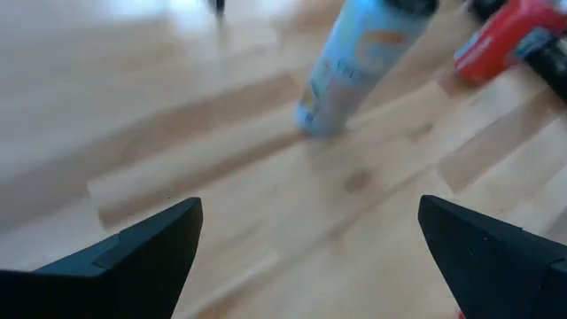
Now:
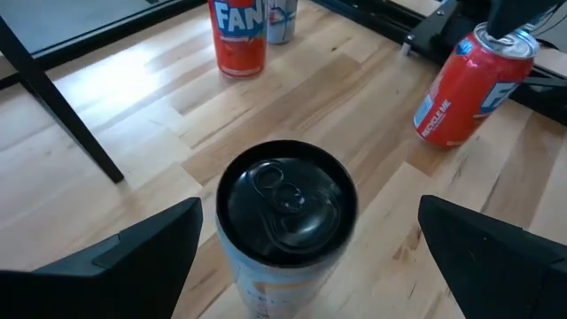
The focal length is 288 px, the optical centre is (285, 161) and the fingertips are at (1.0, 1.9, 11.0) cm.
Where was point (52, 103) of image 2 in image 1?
out of view
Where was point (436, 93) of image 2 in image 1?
[484, 30]
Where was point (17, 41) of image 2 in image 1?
out of view
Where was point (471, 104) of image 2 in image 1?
[509, 43]
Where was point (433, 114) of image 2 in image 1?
[474, 49]
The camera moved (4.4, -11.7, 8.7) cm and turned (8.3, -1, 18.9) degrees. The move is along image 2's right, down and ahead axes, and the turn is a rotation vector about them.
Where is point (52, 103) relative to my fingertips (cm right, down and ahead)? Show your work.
Same point in image 1: out of view, so can't triangulate
Depth ~ 19.0 cm
Right of the camera ~ -15.6 cm
Down from the camera ~ -3.9 cm
Offset = (right, down, depth) - fingertips = (-15.6, -3.9, 19.0) - (1.0, 1.9, 11.0) = (-16.6, -5.8, 8.0) cm
Between the fingers? no
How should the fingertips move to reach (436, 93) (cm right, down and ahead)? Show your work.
Same point in image 1: (484, 30)
Lens distortion: small
Corrected for the turn = (484, 30) rotated by (-8.3, 1, -18.9) degrees = (434, 22)
Disparity in y = 22 - 93 = -71 px
Pixels from centre = 22 - 161 = -139 px
Depth = (focal length * move down - pixels from centre * move ahead) / disparity = (288 * (-11.7) - (-139) * 8.7) / (-71) = (-3369.6 - (-1209.3)) / (-71) = -2160.3 / (-71) = 30.4 cm
Right of the camera ~ 16.1 cm
Down from the camera ~ -7.3 cm
Offset = (right, down, depth) - fingertips = (16.1, -7.3, 30.4) - (1.0, 1.9, 11.0) = (15.1, -9.2, 19.4) cm
Between the fingers? no
